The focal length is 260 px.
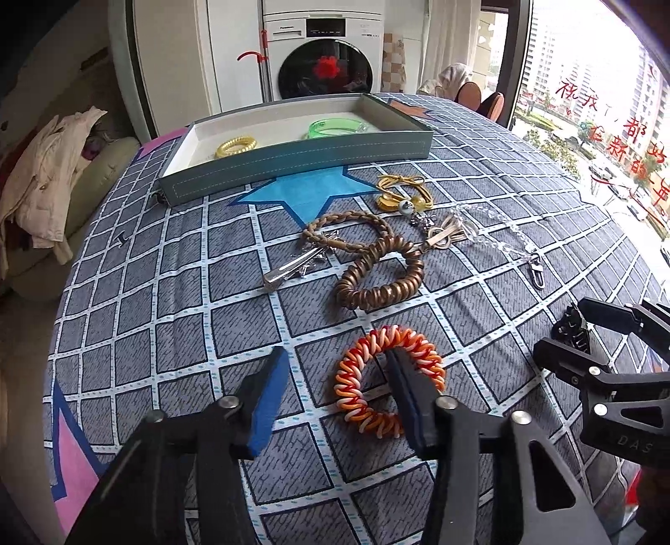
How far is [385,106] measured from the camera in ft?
1.006

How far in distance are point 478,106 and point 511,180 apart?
84.8 centimetres

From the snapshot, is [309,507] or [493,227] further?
[493,227]

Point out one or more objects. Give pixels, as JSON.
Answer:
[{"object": "orange coil bracelet", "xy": [386, 378]}]

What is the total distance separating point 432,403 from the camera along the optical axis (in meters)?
0.076

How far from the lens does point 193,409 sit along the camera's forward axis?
0.108 metres

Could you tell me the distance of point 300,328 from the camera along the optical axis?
136mm

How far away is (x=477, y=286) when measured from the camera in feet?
0.501

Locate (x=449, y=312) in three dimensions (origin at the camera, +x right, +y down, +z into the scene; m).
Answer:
(0.066, 0.015, 0.143)

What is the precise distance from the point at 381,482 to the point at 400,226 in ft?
0.544

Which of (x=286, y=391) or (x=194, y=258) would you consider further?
(x=194, y=258)

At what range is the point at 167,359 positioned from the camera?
0.405ft

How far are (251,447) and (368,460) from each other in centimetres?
6.1

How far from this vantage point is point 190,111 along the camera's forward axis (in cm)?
74.3

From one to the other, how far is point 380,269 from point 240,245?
0.100 meters

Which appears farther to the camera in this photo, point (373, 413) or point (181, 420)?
point (373, 413)

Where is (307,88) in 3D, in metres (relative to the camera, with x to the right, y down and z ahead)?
(-0.155, -0.998, 1.017)

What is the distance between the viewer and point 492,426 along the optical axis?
6.4 centimetres
